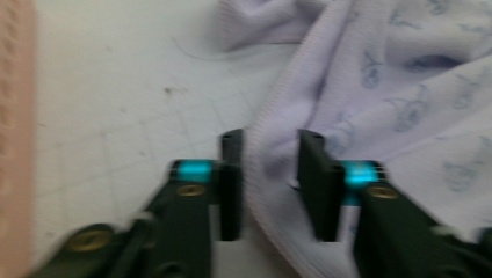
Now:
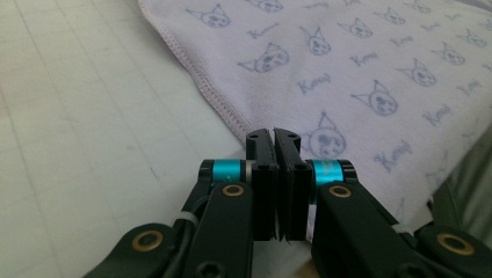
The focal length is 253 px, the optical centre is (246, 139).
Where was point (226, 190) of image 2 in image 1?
on the gripper
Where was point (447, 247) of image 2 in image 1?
on the gripper
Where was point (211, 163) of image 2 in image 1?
on the gripper
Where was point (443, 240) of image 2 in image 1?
on the gripper
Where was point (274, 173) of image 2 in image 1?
on the gripper
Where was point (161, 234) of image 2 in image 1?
on the gripper
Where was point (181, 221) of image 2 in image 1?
on the gripper
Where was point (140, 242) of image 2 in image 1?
on the gripper
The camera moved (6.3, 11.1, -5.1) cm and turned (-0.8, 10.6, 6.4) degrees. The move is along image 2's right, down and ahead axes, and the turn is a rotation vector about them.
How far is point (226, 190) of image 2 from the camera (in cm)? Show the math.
Same point in image 1: it moves with the camera, so can't triangulate
Depth by eye ≈ 7.0 cm
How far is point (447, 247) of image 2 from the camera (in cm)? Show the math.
Same point in image 1: it moves with the camera, so can't triangulate
Depth by eye ≈ 5.3 cm
